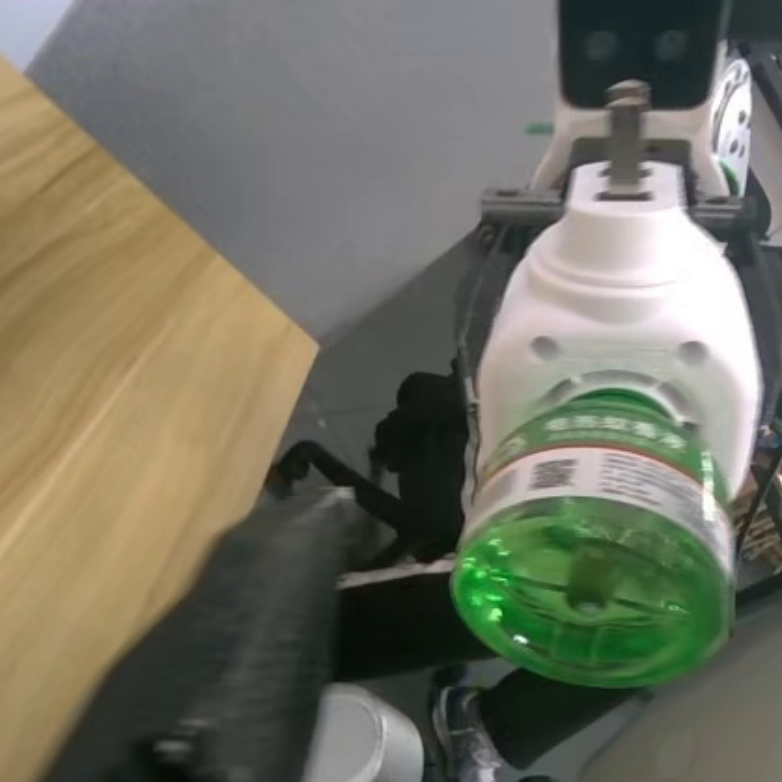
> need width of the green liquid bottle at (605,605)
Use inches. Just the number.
1.4
